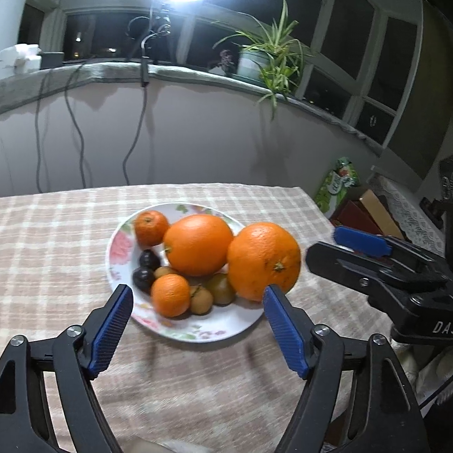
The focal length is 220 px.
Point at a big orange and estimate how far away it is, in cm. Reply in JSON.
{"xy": [197, 241], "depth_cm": 19.8}
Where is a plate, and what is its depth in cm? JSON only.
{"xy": [224, 322], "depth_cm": 18.8}
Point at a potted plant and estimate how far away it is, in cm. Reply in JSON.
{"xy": [277, 73], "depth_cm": 34.4}
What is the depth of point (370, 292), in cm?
7.8
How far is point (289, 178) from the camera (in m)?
0.70
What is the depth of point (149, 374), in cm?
15.4
